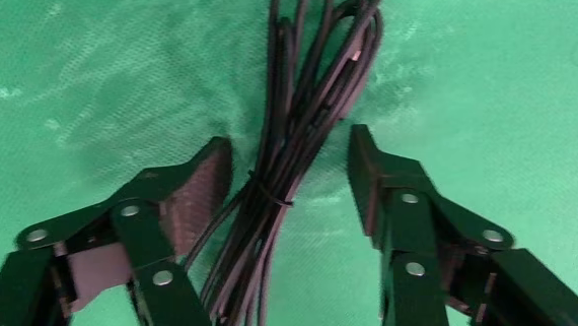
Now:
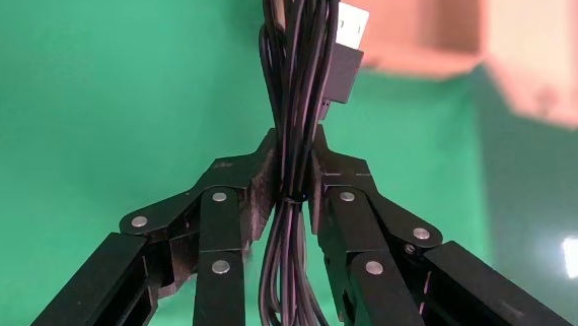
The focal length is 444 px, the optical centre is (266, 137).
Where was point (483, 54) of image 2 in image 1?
out of view
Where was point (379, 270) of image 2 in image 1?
on the gripper
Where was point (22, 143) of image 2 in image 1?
out of view
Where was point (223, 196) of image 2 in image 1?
on the gripper
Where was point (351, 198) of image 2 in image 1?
on the gripper
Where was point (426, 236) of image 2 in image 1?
on the gripper
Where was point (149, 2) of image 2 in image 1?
out of view
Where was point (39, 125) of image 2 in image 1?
out of view
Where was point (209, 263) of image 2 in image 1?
on the gripper
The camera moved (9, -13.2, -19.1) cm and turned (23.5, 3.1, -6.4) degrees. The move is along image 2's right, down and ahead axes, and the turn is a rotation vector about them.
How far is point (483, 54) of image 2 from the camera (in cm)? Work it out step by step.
In image 1: out of view, so can't triangulate
Depth by eye ≈ 40.4 cm
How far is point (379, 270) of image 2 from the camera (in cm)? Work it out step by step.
In image 1: it moves with the camera, so can't triangulate
Depth by eye ≈ 8.6 cm
